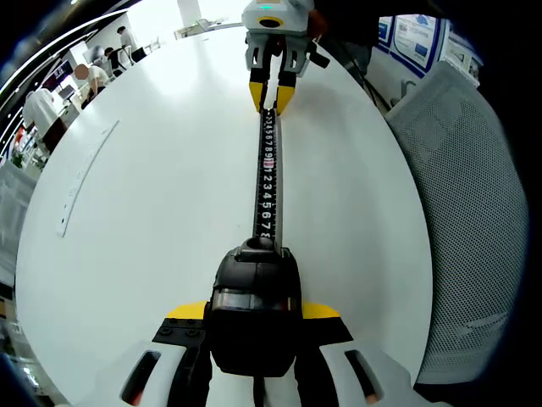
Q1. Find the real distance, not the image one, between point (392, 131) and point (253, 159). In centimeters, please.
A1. Roughly 25.6 centimeters.

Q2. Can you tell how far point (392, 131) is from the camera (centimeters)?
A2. 22.8 centimeters.

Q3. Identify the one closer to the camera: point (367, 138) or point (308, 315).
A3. point (308, 315)

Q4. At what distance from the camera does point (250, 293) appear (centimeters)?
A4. It's about 7.1 centimeters away.

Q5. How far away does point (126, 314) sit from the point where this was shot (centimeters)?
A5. Close to 13.8 centimeters.

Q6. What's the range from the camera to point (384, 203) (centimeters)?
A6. The camera is 17.3 centimeters from point (384, 203).

